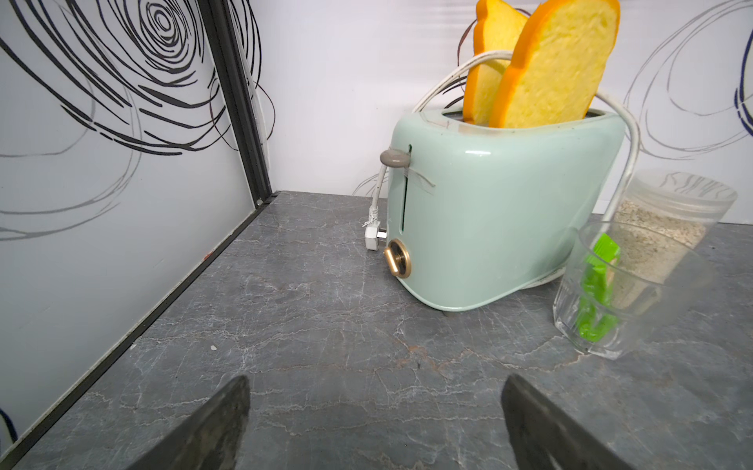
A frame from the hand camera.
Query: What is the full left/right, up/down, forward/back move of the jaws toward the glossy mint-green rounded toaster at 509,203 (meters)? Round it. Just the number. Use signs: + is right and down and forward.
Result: (0.11, -0.02, 0.13)
